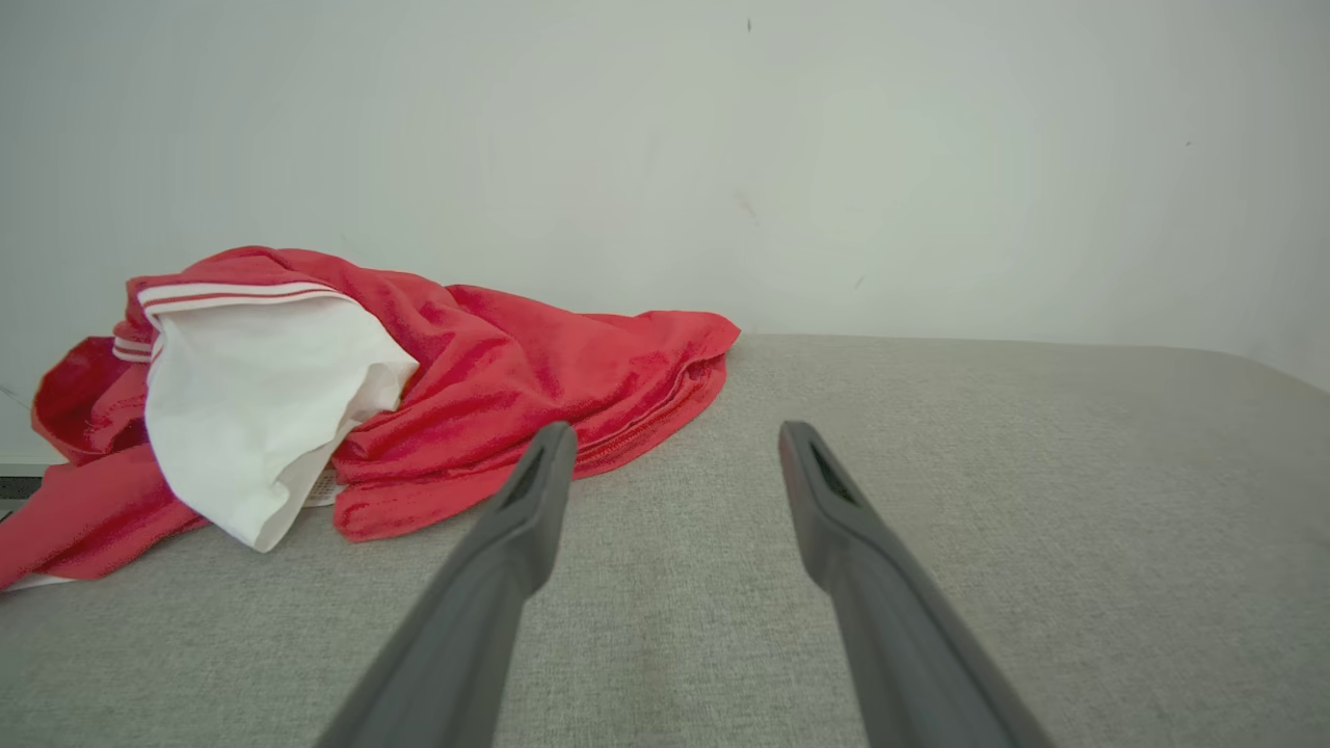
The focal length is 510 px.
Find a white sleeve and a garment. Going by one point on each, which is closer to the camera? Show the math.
White sleeve: at (250, 405), depth: about 22.7 cm
Garment: at (520, 365), depth: about 27.1 cm
Comparison: 22.7 < 27.1
Answer: white sleeve
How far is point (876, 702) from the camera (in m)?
0.062
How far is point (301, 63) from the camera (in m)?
0.456
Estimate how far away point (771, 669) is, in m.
0.180
